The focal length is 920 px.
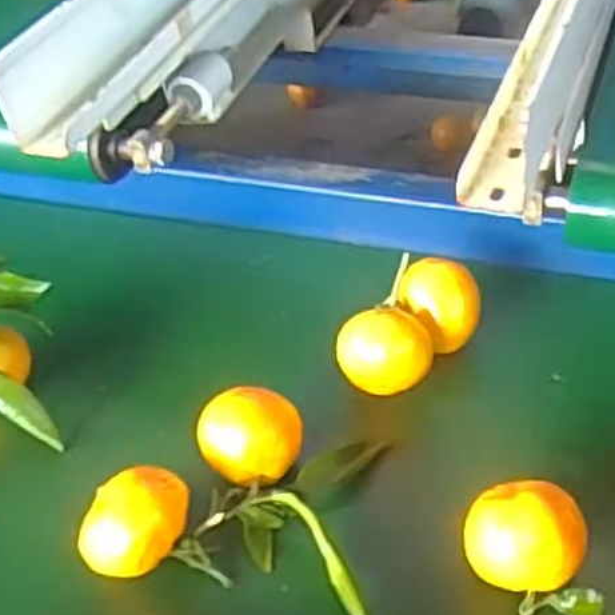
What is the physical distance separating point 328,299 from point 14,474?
25.0 centimetres

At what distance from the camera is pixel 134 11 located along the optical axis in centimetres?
63.8

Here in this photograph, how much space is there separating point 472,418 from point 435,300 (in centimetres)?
8.3

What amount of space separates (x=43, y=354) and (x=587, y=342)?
385mm

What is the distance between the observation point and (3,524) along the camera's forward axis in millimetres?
587

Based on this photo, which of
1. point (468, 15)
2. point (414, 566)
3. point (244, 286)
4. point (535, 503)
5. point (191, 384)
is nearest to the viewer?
point (535, 503)

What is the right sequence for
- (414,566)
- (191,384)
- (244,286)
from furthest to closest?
(244,286)
(191,384)
(414,566)

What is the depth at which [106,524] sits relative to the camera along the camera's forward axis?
0.513 metres

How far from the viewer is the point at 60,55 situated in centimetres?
57.2

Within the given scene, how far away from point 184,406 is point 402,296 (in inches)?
6.42

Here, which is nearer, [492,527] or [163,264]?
[492,527]

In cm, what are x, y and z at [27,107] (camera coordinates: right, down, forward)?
(-15.9, -11.4, 55.2)

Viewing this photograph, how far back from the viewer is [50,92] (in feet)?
1.861

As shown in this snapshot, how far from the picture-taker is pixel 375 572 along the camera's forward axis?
0.521 meters

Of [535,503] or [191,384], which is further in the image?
[191,384]

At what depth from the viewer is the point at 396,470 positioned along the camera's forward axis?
1.913 feet

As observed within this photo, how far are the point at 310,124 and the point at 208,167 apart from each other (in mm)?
891

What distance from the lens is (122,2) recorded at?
0.627 metres

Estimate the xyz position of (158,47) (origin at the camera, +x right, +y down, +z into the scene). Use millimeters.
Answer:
(-94, -165, 610)

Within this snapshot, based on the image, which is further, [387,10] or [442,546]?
[387,10]

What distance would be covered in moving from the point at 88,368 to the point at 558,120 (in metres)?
0.361

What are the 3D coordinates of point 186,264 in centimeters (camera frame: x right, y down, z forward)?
(-9.7, -3.4, 76.3)

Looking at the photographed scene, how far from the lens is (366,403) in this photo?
620mm
